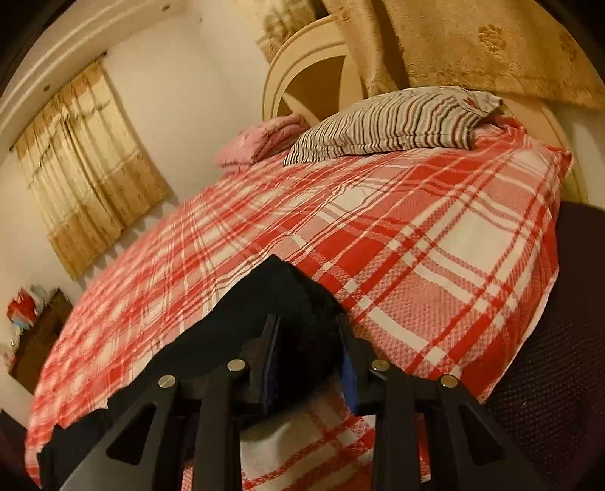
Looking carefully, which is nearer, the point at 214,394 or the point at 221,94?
the point at 214,394

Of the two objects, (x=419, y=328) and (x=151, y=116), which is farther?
(x=151, y=116)

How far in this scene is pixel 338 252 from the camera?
19.1 cm

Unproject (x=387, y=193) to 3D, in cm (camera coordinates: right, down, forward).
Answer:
(8.8, -7.1, 23.2)

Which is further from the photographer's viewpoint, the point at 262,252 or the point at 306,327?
the point at 262,252

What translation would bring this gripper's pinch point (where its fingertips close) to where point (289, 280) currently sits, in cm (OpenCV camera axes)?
(-1.2, -2.2, 3.4)

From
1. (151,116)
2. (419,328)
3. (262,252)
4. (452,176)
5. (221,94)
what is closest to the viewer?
(419,328)

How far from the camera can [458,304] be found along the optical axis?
0.346 ft

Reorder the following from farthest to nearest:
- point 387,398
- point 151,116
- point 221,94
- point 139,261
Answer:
point 221,94
point 151,116
point 139,261
point 387,398

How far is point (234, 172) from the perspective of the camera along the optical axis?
117.3 centimetres

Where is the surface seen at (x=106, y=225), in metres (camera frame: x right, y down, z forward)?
(-1.950, -0.336, 1.636)

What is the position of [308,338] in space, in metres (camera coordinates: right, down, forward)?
(0.002, 0.043, 0.122)

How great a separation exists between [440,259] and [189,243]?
58.8cm

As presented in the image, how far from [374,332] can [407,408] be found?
0.067 metres

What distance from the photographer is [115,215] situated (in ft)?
5.490

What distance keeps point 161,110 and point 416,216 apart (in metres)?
2.517

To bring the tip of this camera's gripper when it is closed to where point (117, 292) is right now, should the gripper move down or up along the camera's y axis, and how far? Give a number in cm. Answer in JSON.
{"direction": "down", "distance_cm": 7.4}

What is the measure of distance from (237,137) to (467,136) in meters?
1.196

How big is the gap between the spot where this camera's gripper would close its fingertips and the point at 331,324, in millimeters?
15

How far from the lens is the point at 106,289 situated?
0.728 metres

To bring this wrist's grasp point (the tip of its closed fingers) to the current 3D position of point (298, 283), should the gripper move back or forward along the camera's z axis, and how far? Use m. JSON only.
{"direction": "forward", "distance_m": 0.029}

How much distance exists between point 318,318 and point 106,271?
1567 mm

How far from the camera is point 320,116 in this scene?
1022 mm

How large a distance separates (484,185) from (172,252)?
685mm

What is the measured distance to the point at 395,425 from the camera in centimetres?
4.9

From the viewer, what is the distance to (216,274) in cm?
33.4

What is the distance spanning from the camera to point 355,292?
14.8 cm
